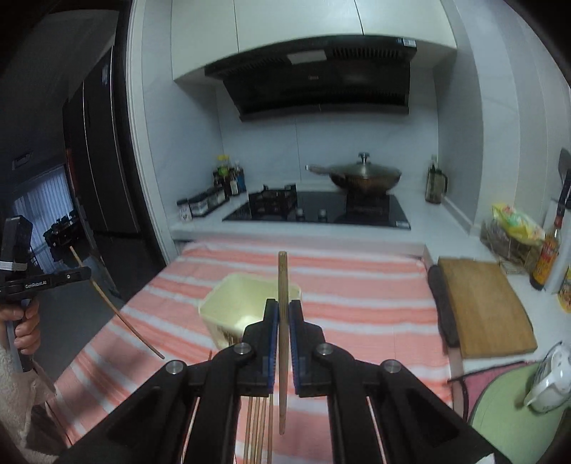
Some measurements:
Question: Tell me the distance from the viewpoint to pixel (398, 341).
Answer: 36.6 centimeters.

Question: does pixel (261, 174) sit closer to the lens than pixel (420, 270) does
Yes or no?
Answer: No.

Question: Pixel (398, 341) from pixel (103, 240), distance?
Answer: 170.1 centimeters.

Question: Based on this photo, what's the distance between pixel (450, 331) and pixel (261, 174)?
Answer: 122.2 centimeters.

Question: Distance of pixel (183, 76) from the lens?
Answer: 74.3 centimeters.

Question: What is the distance between the camera and pixel (103, 240)?
Answer: 116.3 centimeters.

Question: Work out which of pixel (450, 331) and pixel (383, 294) is closer to the camera.
Answer: Pixel (450, 331).

